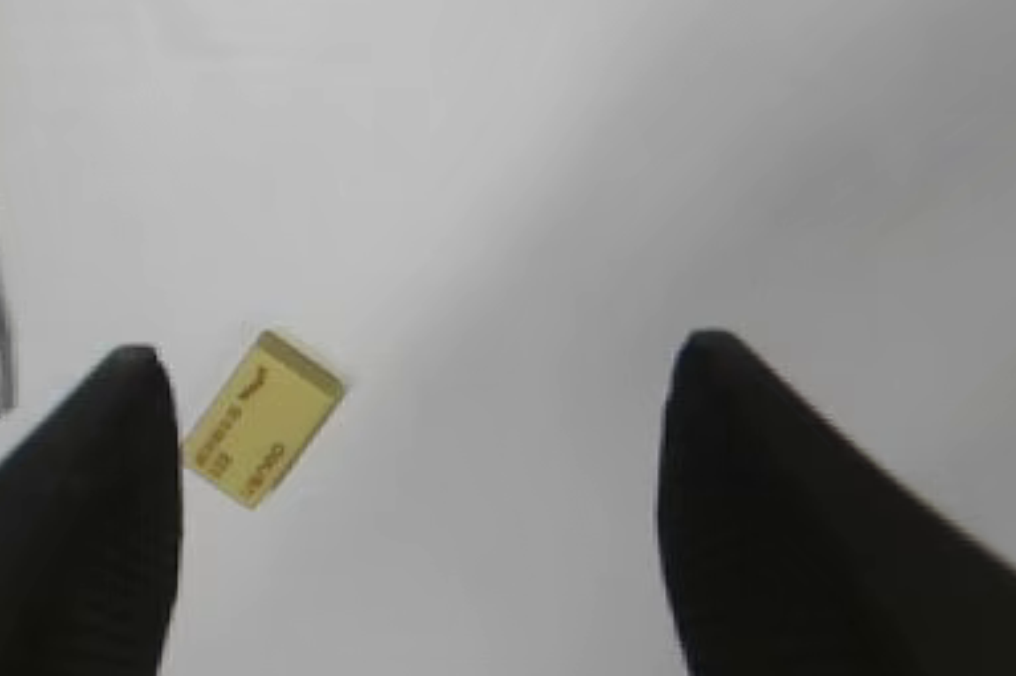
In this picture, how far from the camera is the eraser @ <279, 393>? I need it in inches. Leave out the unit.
11.0
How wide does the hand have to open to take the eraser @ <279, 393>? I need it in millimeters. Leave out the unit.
22
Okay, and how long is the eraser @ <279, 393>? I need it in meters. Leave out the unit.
0.035
